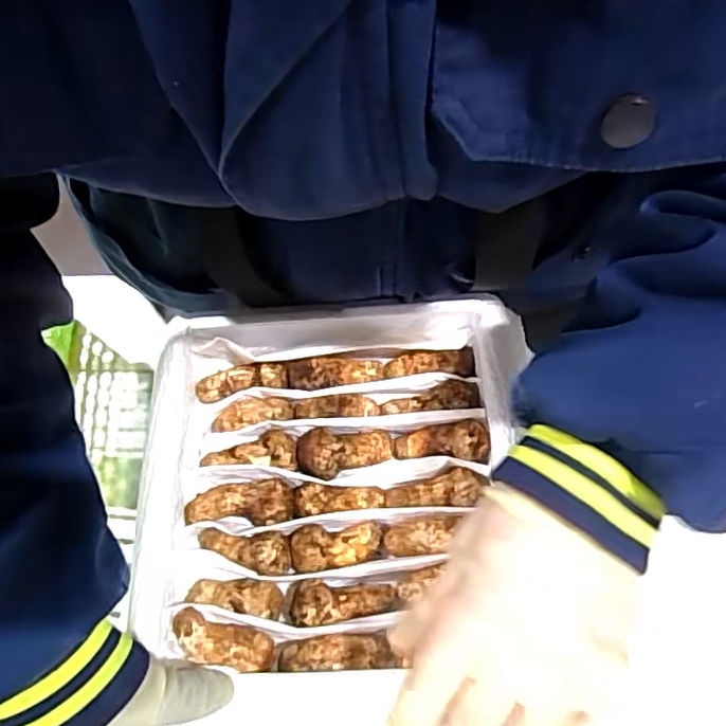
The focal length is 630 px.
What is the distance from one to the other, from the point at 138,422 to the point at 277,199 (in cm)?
37.4

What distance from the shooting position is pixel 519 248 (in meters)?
0.347

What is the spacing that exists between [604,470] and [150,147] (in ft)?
0.696

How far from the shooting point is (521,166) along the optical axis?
0.194 meters

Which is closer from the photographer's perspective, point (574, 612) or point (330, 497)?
point (574, 612)

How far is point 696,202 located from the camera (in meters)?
0.270

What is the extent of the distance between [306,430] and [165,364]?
0.331ft

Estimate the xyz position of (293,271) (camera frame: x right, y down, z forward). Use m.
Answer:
(-0.041, -0.054, 0.370)

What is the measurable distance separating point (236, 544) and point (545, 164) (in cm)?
28.6

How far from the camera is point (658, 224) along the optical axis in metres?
0.283

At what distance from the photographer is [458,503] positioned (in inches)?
15.05

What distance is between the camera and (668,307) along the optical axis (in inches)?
9.99

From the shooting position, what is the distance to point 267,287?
0.381 m

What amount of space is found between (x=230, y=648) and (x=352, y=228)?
0.783 feet

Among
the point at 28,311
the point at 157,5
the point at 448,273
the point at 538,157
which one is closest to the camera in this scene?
the point at 157,5

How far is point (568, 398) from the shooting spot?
253 mm

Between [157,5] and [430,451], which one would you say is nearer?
[157,5]

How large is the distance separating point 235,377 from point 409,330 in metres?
0.122

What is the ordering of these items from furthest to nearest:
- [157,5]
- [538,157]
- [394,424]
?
1. [394,424]
2. [538,157]
3. [157,5]

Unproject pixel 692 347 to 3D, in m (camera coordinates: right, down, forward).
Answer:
(0.128, -0.006, 0.243)

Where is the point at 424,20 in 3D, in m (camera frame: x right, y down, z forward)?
(0.015, -0.083, 0.153)

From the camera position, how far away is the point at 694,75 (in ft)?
0.536
